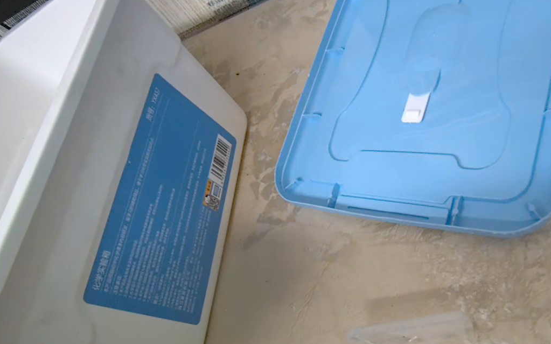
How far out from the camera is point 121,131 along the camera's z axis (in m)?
0.31

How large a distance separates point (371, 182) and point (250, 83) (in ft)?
0.80

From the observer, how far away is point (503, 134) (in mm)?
240

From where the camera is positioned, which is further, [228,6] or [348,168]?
[228,6]

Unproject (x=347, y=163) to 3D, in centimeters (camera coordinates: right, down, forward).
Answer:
(6.5, -0.6, 32.0)

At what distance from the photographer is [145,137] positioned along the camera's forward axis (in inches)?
12.93

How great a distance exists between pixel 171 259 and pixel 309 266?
4.49 inches

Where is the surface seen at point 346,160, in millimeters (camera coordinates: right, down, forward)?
(65, -10, 323)

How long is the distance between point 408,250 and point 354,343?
0.08 meters

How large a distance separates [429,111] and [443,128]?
0.072 ft

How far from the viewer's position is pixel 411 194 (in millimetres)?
266

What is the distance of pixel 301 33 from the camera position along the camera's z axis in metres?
0.46

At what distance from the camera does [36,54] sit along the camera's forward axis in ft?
1.58

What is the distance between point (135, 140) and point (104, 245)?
0.08 metres

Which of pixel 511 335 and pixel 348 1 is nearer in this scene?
pixel 511 335

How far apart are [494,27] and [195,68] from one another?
0.893ft

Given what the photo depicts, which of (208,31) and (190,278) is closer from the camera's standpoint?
(190,278)

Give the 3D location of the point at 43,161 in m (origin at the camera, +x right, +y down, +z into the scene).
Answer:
(-0.132, -0.003, 0.255)

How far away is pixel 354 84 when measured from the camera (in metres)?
0.36

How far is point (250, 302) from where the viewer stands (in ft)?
1.08

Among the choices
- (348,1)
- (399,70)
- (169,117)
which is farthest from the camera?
(348,1)

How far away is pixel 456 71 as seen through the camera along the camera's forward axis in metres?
0.29

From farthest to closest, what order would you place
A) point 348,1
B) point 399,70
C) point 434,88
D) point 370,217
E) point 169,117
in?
point 348,1 → point 169,117 → point 399,70 → point 434,88 → point 370,217
